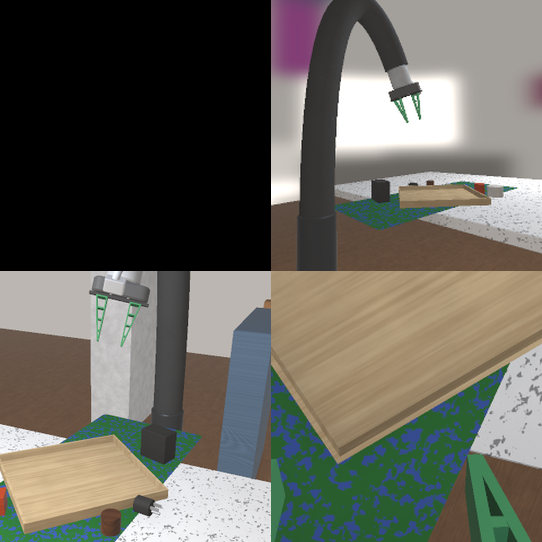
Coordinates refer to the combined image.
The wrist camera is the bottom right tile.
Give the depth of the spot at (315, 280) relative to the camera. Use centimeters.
34.7
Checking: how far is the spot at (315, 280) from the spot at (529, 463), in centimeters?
24.4
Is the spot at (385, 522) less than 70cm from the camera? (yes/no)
yes
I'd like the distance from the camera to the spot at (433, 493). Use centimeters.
42.3
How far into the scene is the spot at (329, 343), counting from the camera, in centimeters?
36.4
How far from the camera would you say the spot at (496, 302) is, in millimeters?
376
